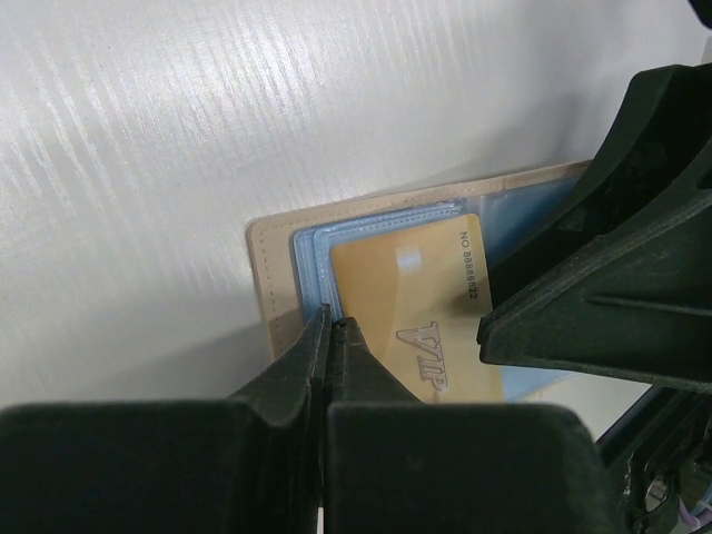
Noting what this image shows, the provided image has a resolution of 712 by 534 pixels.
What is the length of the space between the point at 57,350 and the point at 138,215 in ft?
0.138

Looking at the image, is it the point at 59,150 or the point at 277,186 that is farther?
the point at 277,186

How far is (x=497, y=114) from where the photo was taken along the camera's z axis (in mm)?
184

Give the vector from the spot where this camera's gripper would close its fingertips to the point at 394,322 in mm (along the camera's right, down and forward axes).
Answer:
(19, -1, 7)

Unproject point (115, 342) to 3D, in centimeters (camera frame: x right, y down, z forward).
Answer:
(-6.9, 2.0, 12.3)

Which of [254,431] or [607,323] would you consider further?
[607,323]

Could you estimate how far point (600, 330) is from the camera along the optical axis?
134 mm

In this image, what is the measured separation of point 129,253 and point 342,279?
6.6 cm

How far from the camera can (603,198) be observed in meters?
0.159

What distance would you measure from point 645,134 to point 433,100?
7.7 cm

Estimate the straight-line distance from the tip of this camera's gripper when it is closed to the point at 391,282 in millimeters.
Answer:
24

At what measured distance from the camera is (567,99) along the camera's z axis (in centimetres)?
20.7

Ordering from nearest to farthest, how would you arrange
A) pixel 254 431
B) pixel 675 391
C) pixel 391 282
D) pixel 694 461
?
pixel 254 431 < pixel 391 282 < pixel 675 391 < pixel 694 461

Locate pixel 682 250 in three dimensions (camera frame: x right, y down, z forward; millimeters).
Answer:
(95, -6, 127)

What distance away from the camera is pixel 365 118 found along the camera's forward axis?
0.152m

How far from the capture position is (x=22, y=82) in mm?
103

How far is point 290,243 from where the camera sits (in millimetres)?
145

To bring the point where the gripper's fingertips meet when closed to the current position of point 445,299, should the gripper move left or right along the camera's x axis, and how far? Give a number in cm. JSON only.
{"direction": "right", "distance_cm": 3.8}

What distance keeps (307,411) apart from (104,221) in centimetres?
8.3

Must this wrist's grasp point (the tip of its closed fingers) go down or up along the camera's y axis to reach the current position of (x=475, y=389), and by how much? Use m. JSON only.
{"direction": "down", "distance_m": 0.027}

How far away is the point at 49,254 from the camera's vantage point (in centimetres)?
11.1

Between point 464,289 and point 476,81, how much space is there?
0.085 metres

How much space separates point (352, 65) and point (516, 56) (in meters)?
0.083

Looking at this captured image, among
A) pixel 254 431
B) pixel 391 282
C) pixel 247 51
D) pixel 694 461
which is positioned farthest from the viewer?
pixel 694 461

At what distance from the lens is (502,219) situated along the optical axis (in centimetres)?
18.0

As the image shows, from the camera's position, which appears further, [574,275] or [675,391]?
[675,391]

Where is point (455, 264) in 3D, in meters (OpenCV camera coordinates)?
(0.036, -0.003, 0.161)
